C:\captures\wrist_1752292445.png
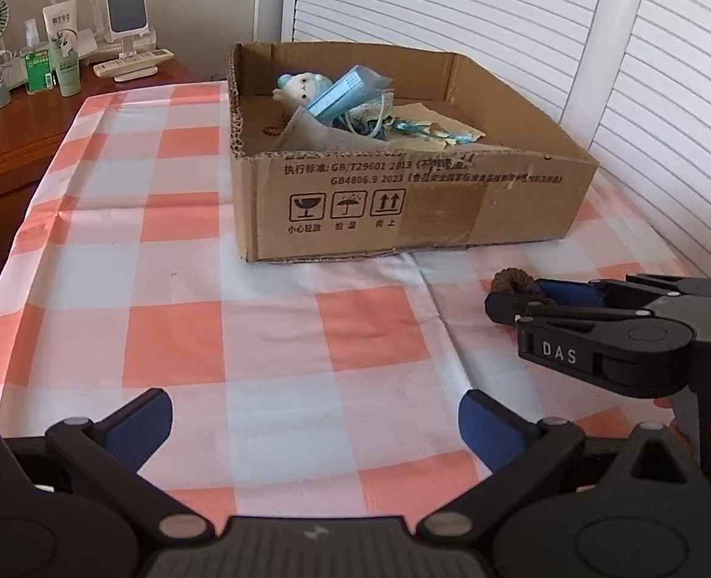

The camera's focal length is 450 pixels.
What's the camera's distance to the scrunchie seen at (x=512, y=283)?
About 0.269 meters.

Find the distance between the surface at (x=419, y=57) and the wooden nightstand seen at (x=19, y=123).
About 0.560 meters.

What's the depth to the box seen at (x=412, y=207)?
About 0.271 meters.

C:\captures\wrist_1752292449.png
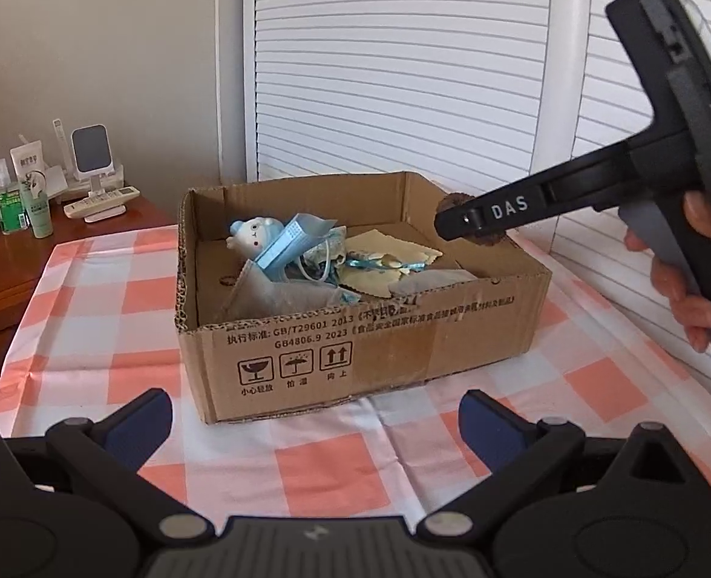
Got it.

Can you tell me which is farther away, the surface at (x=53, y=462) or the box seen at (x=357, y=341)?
The box seen at (x=357, y=341).

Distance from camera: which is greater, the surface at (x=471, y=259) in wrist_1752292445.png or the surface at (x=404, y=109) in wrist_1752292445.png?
The surface at (x=404, y=109) in wrist_1752292445.png.

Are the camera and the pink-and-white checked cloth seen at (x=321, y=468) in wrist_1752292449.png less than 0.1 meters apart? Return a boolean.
False

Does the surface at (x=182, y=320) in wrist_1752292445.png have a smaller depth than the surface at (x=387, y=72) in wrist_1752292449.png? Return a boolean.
True

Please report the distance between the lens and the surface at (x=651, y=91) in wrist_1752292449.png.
About 0.128 meters.

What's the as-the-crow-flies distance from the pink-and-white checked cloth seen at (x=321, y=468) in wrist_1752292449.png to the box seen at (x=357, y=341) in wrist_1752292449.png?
About 0.079 meters.

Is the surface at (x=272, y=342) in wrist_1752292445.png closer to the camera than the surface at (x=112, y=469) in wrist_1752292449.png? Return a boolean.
False

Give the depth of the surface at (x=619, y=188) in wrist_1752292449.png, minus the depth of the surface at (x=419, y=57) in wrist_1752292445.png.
-0.297 meters.

